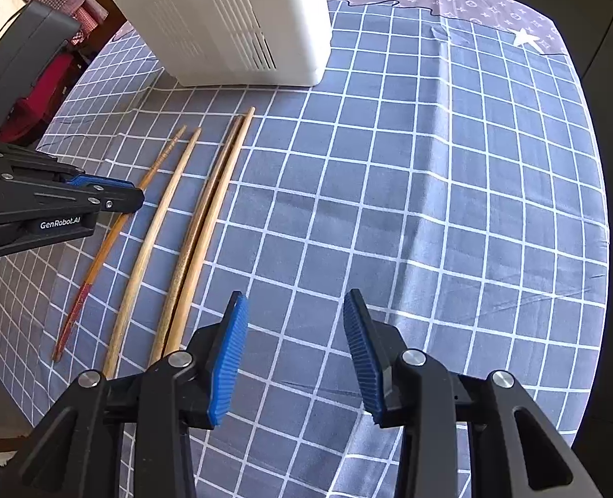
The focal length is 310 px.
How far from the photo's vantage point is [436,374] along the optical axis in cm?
7.3

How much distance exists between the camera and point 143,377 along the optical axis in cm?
6.8

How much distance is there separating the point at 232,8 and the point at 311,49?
5.7 centimetres

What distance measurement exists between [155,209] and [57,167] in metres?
0.079

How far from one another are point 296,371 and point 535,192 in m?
0.180

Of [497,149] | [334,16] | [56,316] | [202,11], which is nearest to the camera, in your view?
[202,11]

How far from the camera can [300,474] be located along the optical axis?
139mm

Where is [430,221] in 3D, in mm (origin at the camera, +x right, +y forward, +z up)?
(70, 164, 14)

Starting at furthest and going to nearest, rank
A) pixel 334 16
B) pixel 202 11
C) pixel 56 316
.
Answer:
pixel 334 16 > pixel 56 316 > pixel 202 11

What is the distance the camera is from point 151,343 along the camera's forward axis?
174 millimetres

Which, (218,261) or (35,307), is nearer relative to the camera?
(218,261)

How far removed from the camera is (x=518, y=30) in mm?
190

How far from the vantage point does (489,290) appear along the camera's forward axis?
5.83 inches

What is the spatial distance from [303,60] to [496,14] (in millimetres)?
230

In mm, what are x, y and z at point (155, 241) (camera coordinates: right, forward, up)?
(-102, 193, 4)

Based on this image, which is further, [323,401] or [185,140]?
[185,140]

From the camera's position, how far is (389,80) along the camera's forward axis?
19.4 cm

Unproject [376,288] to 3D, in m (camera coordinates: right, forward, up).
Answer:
(0.037, 0.160, -0.021)

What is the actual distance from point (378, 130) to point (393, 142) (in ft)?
0.042

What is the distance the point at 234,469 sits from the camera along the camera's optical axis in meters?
0.145

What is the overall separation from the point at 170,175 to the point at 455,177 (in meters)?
0.193

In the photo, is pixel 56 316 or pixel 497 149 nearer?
pixel 497 149

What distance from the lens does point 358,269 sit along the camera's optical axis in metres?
0.165
